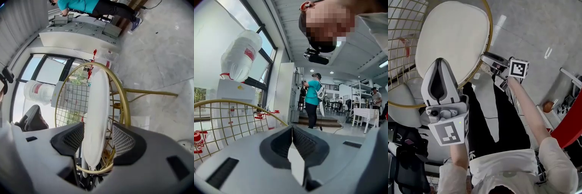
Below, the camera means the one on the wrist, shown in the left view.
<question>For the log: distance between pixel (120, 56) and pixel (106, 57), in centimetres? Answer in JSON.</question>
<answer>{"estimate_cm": 27.1}</answer>
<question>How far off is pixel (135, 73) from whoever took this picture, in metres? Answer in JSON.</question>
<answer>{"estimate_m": 0.545}</answer>
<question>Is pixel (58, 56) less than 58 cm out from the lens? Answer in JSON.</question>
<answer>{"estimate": false}</answer>
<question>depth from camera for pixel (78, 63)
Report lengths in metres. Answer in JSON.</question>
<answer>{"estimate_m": 1.460}</answer>
